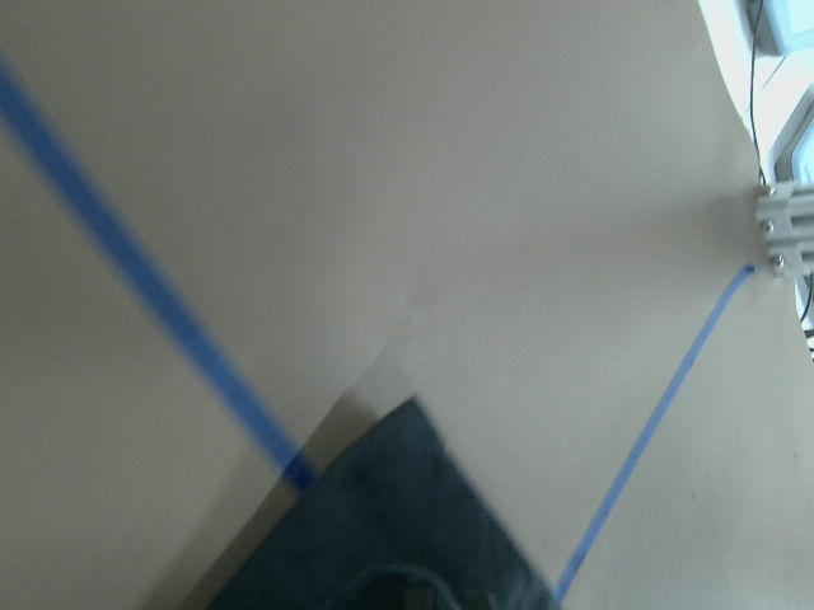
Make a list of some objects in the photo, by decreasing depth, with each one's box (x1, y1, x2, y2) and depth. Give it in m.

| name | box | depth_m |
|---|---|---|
| dark green cloth | [210, 400, 555, 610] | 0.243 |
| blue tape strip | [0, 58, 314, 489] | 0.175 |

